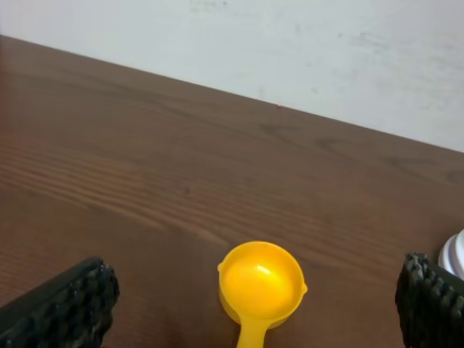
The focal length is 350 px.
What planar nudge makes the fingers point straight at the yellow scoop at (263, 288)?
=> Move 3 millimetres to the right and 145 millimetres down.
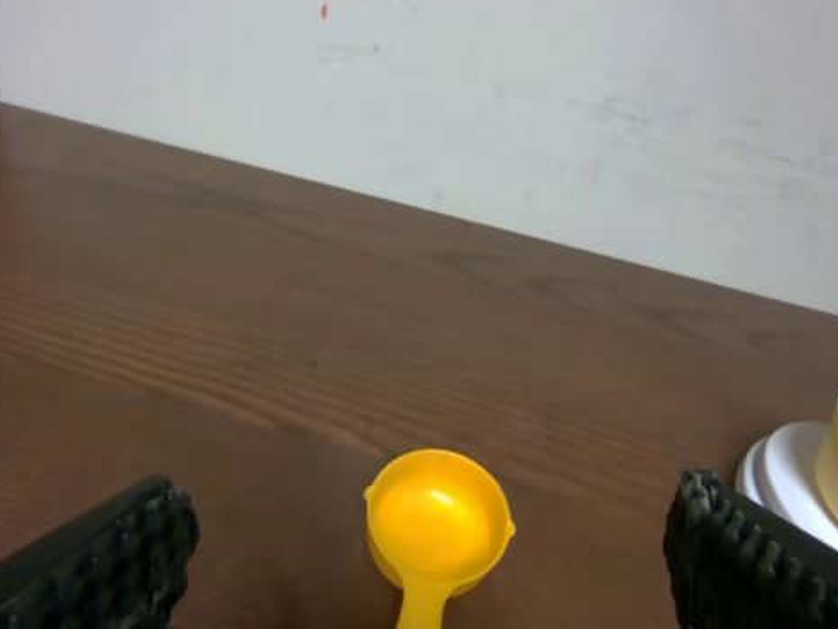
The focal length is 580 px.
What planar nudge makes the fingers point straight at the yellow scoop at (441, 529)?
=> Move 3 millimetres to the right and 145 millimetres down.
